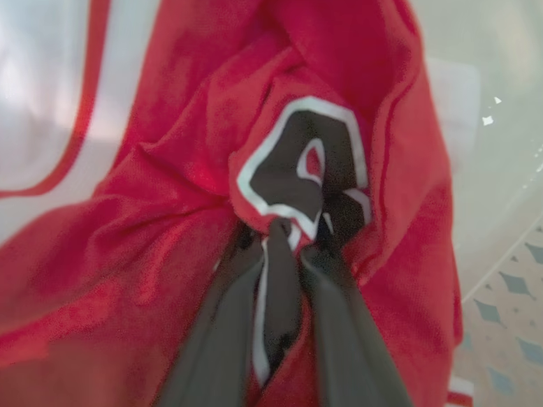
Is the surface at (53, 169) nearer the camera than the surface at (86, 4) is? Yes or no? No
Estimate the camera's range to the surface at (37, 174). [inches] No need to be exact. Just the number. 6
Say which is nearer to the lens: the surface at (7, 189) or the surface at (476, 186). surface at (7, 189)
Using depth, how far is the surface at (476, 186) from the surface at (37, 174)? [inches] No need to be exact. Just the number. 9
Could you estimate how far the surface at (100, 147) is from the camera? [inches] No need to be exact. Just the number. 6
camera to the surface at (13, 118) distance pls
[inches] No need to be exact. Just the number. 5
